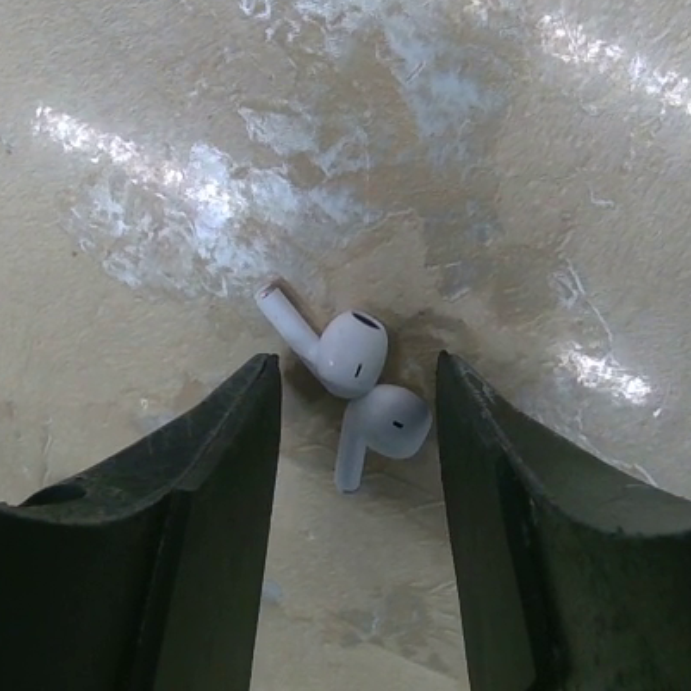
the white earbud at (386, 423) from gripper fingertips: 14 mm
